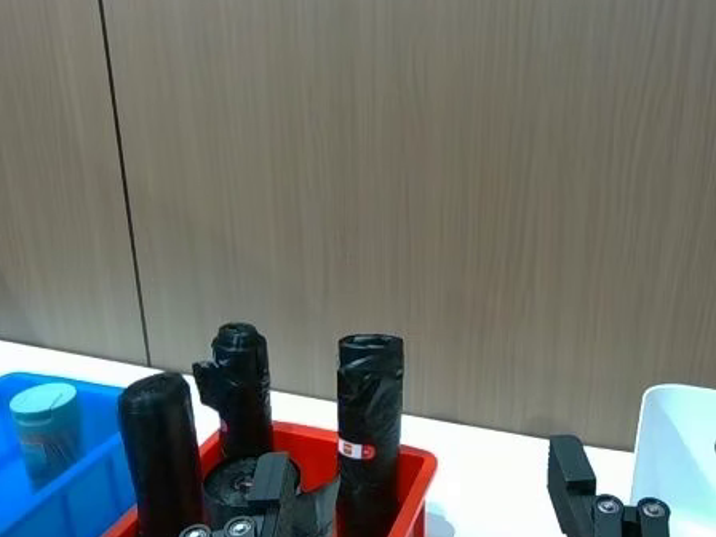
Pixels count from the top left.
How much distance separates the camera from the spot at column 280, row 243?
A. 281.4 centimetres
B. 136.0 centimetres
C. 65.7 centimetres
C. 65.7 centimetres
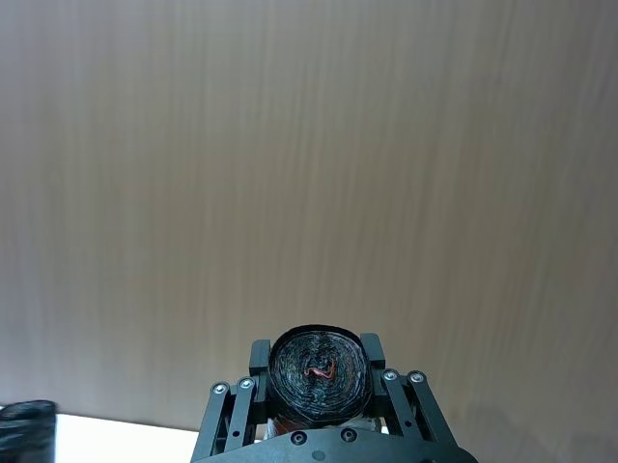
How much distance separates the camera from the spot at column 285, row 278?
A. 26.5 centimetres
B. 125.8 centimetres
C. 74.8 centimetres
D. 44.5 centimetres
D. 44.5 centimetres
